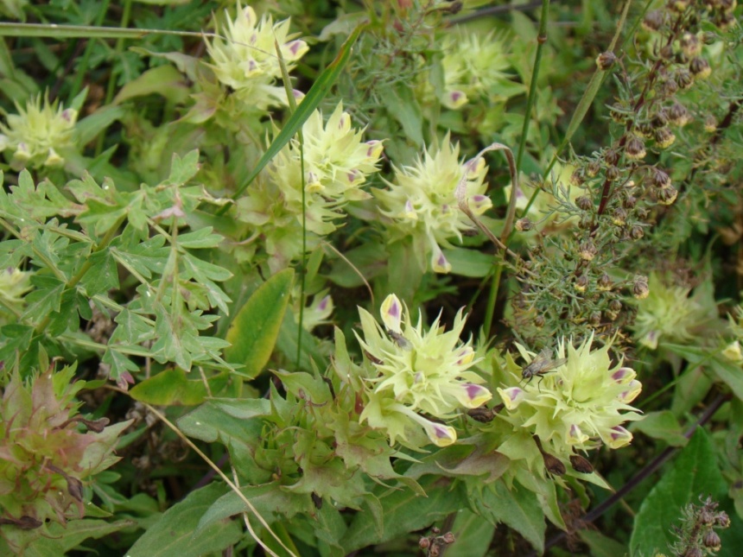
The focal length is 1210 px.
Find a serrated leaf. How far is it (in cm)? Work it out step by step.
Location: (405, 514)
Edge pixels: (341, 541), (463, 489)
Apparent size = √((463 − 341)² + (541 − 489)²) = 133 px
Real size ≈ 2.6 cm
Depth = focal length × real size / apparent size = 1210 × 2.6 / 133 = 23.7 cm
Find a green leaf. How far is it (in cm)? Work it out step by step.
Location: (304, 108)
Edge pixels: (219, 213), (365, 23)
Apparent size = √((365 − 219)² + (213 − 23)²) = 240 px
Real size ≈ 4.5 cm
Depth = focal length × real size / apparent size = 1210 × 4.5 / 240 = 22.7 cm
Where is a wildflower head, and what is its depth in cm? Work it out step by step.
Location: (416, 374)
Edge pixels: (387, 296), (446, 443)
Apparent size = √((446 − 387)² + (443 − 296)²) = 158 px
Real size ≈ 2.8 cm
Depth = focal length × real size / apparent size = 1210 × 2.8 / 158 = 21.4 cm
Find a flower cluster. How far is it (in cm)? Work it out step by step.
Location: (319, 182)
Edge pixels: (265, 244), (355, 129)
Apparent size = √((355 − 265)² + (244 − 129)²) = 146 px
Real size ≈ 3.0 cm
Depth = focal length × real size / apparent size = 1210 × 3.0 / 146 = 24.9 cm
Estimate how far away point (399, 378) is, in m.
0.214
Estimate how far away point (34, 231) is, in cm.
22.0
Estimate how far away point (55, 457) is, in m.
0.212
